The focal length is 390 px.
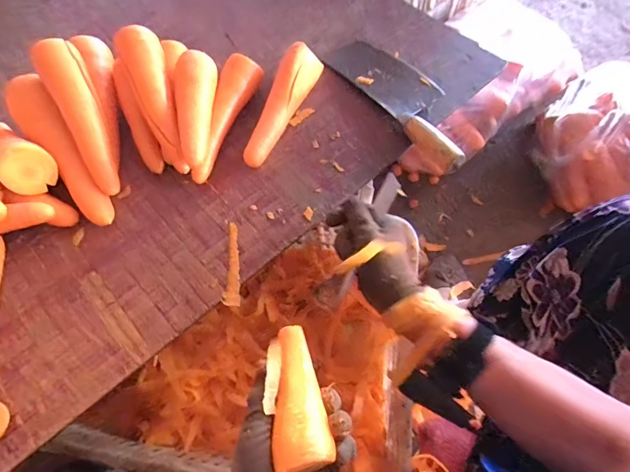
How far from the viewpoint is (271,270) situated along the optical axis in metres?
0.677

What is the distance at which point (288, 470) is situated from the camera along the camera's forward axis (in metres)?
0.297

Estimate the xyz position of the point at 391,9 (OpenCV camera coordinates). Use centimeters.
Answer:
(12.3, -36.6, 63.3)

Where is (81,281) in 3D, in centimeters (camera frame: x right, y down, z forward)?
(-27.2, 5.3, 45.5)

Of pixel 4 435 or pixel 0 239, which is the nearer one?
pixel 4 435

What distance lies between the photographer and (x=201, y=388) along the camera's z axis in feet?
1.766

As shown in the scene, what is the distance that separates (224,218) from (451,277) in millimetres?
476

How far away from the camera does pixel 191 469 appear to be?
1.476ft

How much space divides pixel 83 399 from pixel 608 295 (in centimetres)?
52.5

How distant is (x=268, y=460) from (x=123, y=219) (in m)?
0.332

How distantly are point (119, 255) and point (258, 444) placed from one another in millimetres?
282

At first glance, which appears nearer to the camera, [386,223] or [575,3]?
[386,223]

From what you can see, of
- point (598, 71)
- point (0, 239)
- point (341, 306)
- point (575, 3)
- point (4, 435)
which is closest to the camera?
point (4, 435)

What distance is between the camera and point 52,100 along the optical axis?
47.8 cm

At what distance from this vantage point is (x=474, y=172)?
89.7 cm

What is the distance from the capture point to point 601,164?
2.345ft

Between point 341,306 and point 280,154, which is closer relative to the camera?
point 280,154

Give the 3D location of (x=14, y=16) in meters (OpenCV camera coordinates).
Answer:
(-0.514, -0.376, 0.669)

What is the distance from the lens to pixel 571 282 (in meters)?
0.404

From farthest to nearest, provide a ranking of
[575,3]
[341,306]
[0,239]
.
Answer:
[575,3] → [341,306] → [0,239]

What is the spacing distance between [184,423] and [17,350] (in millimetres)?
222

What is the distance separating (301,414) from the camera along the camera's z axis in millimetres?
317

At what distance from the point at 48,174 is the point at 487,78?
0.581 meters
